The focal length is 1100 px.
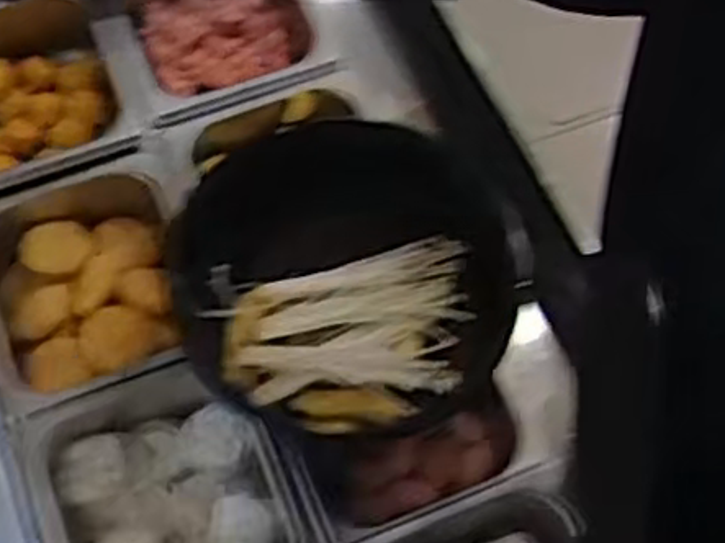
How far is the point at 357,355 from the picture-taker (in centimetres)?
70.8

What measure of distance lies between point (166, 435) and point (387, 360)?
161mm

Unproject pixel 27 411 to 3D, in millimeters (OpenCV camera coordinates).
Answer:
(-218, 91, 711)

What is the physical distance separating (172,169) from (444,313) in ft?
0.807

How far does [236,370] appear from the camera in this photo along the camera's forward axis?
0.699 metres

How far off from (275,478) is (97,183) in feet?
0.891

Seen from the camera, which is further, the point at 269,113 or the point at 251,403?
the point at 269,113

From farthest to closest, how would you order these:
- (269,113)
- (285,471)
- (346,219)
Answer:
(269,113)
(346,219)
(285,471)

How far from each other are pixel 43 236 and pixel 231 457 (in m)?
0.221

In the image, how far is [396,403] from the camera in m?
0.704

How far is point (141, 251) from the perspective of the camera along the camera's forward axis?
83.2 centimetres

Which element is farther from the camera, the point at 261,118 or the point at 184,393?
the point at 261,118

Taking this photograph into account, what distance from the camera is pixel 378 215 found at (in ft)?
2.477

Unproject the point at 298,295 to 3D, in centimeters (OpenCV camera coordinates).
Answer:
(-4.2, 1.6, 72.8)

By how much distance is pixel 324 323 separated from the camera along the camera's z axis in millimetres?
714

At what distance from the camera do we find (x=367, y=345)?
710mm

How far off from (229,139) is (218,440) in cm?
23.9

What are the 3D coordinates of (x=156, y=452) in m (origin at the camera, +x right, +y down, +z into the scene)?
(-0.139, 0.122, 0.737)

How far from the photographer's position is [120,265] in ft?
2.702

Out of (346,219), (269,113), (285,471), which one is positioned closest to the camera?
(285,471)

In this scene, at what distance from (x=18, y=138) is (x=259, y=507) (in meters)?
0.368

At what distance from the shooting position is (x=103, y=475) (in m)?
0.725

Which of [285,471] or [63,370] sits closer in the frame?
[285,471]
